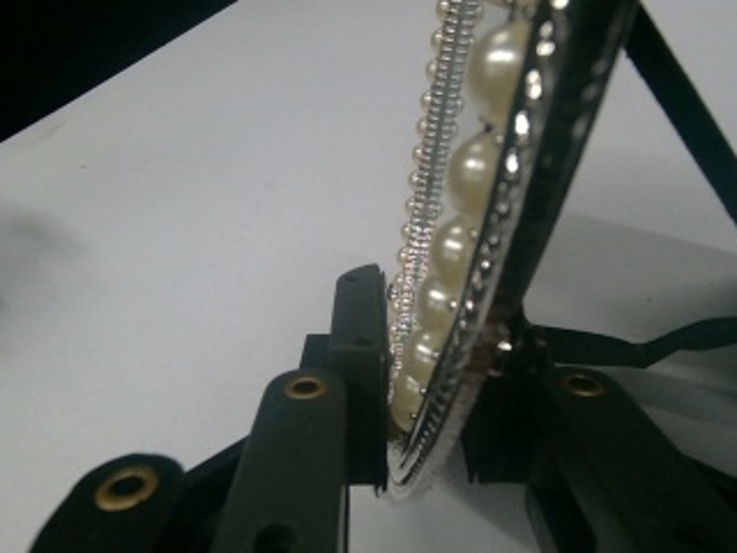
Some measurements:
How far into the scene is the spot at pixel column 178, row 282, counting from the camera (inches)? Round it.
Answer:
Roughly 9in.
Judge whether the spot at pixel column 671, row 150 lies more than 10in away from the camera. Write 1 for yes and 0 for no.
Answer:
0
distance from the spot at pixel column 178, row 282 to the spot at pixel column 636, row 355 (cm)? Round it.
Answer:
Somewhere around 18cm.
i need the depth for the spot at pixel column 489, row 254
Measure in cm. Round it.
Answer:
5cm or so.
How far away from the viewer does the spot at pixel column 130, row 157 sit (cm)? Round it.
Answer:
That's 33cm.
